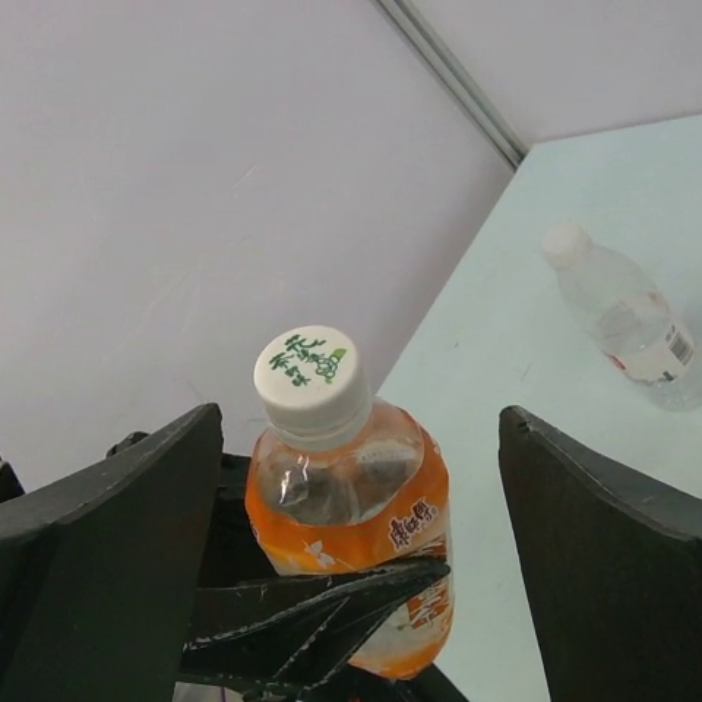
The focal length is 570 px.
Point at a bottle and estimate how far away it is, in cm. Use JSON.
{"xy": [617, 306], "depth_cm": 42.8}
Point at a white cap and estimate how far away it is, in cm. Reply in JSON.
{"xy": [309, 379], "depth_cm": 15.4}
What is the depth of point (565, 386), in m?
0.622
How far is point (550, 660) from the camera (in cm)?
10.9
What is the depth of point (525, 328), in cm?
72.0
